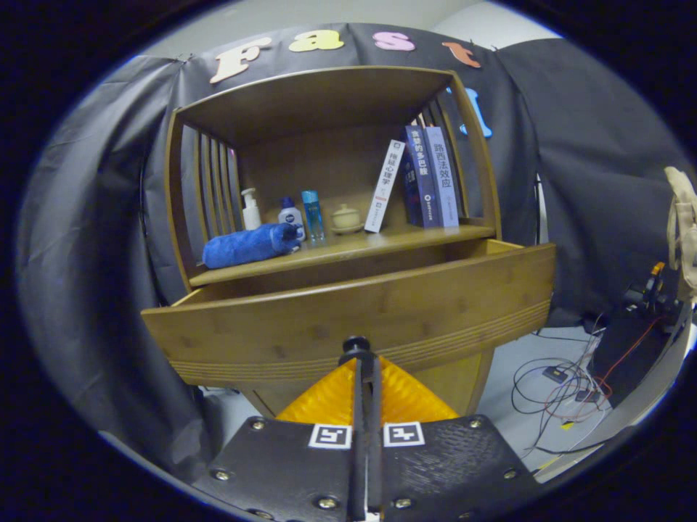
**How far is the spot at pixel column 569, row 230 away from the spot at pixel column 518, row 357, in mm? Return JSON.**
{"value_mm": 724}

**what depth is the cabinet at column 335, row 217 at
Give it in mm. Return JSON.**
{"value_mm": 579}

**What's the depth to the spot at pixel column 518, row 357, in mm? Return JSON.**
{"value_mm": 731}

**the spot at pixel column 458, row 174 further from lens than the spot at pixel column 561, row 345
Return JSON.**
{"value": false}

